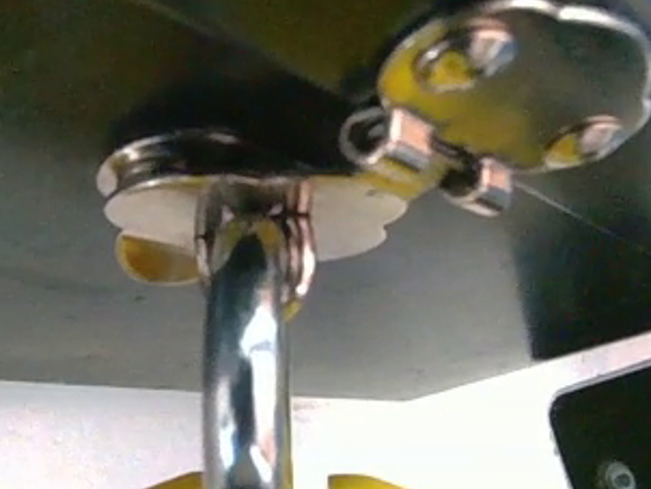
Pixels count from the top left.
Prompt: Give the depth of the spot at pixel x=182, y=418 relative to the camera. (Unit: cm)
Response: Around 16.6cm.

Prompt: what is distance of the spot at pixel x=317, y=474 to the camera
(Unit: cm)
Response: I'd estimate 19.6cm.

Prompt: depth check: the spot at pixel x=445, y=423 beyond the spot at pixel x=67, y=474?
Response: Yes

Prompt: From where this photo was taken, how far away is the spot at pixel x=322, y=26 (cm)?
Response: 5.2cm.

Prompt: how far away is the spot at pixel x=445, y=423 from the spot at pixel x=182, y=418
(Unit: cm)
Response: Around 10.3cm, point to point.

